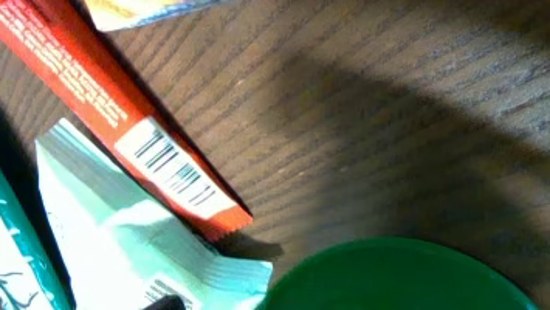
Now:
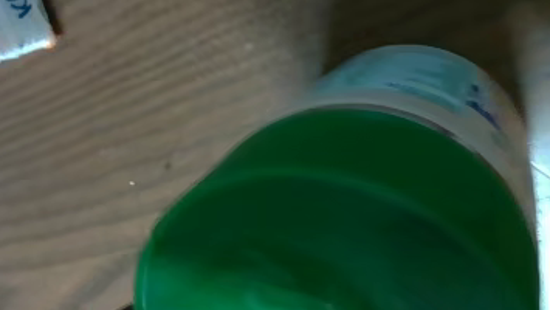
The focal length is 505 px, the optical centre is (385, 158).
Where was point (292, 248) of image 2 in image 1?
moved
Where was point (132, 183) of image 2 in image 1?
out of view
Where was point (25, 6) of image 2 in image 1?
out of view
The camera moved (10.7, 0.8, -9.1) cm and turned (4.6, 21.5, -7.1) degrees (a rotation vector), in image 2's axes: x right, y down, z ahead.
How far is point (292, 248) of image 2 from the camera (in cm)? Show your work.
Same point in image 1: it moved, so can't triangulate
Depth by eye ≈ 7.0 cm
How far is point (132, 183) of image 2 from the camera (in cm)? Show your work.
Same point in image 1: out of view, so can't triangulate
Depth by eye ≈ 18.2 cm
